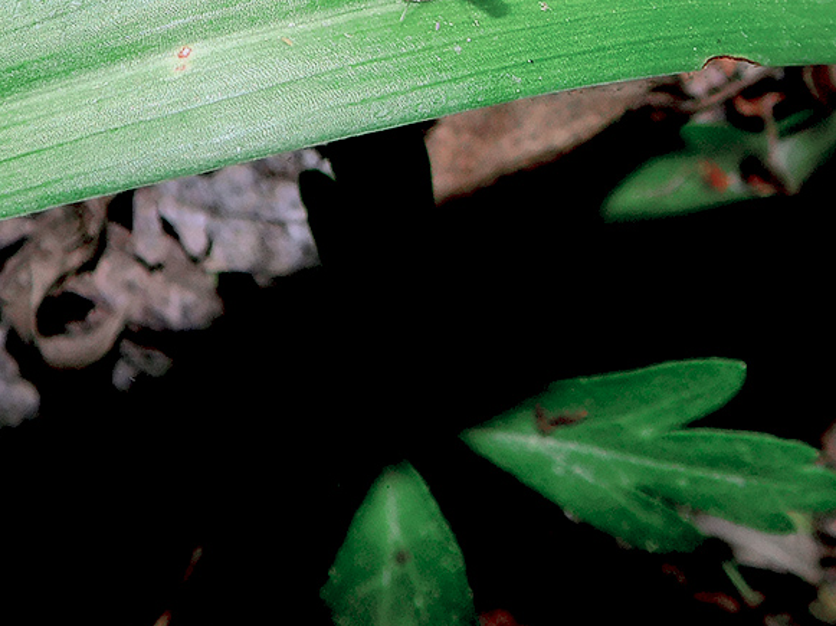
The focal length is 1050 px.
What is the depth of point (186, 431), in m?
0.133
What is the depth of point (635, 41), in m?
0.088
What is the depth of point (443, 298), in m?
0.124
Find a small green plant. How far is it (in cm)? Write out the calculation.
Position in the image: (579, 474)
Opposite edges: (323, 593), (803, 443)
Size in the image = sqrt((803 - 323)^2 + (593 - 443)^2) = 503 px
Actual size: about 5.7 cm
Distance from the camera = focal length * actual size / size in the image = 1050 * 5.7 / 503 = 11.9 cm
